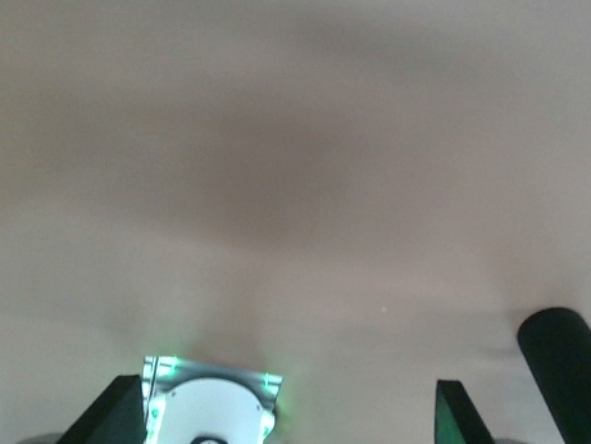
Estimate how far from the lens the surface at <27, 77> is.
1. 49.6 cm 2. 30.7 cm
1
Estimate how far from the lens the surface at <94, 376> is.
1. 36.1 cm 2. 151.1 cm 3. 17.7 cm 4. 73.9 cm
4
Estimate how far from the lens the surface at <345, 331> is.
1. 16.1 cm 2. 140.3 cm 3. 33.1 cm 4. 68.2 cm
4
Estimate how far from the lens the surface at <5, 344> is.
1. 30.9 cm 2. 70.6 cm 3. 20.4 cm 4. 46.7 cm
2
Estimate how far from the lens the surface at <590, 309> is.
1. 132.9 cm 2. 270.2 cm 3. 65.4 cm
3
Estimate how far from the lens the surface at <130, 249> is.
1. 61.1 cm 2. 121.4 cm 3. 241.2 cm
1
